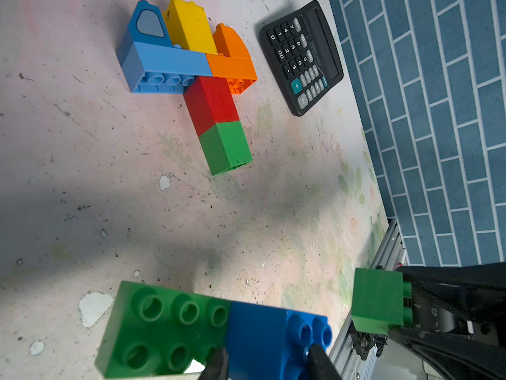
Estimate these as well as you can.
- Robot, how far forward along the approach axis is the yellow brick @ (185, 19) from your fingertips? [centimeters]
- ~18.2 centimeters
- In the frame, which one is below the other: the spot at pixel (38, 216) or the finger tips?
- the finger tips
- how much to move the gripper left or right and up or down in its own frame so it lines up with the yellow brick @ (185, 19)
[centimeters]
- left: 6.9 centimeters, up: 14.0 centimeters
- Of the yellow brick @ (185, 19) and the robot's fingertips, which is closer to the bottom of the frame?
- the robot's fingertips
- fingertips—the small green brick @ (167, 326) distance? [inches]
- ~1.6 inches
